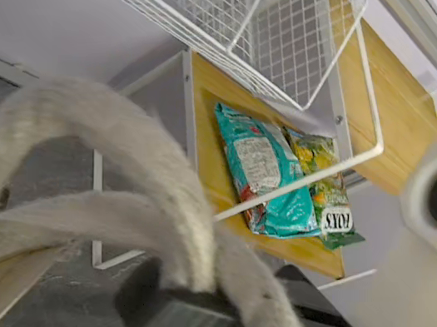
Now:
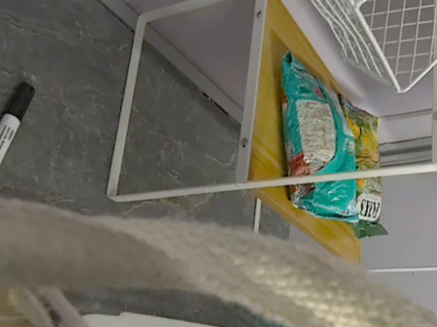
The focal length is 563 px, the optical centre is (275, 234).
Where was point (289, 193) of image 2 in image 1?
[245, 222]
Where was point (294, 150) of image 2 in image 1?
[240, 184]
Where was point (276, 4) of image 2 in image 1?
[205, 65]
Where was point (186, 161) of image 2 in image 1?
hidden
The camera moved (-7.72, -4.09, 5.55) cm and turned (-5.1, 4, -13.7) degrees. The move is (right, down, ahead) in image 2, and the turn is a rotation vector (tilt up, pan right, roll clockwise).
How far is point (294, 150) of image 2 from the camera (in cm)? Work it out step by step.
Match in image 1: (240, 184)
Lens distortion: small, but non-square pixels can throw off triangulation
Estimated depth ≈ 54.0 cm
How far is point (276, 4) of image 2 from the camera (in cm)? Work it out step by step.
Match in image 1: (205, 65)
Lens distortion: small, but non-square pixels can throw off triangulation
Estimated depth ≈ 56.3 cm
